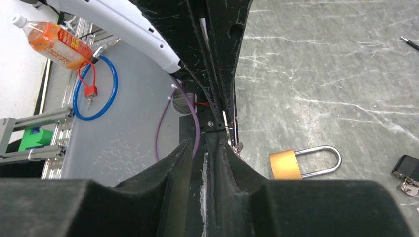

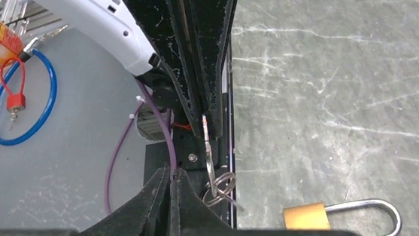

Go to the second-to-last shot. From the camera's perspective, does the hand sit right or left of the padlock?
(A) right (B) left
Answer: (B)
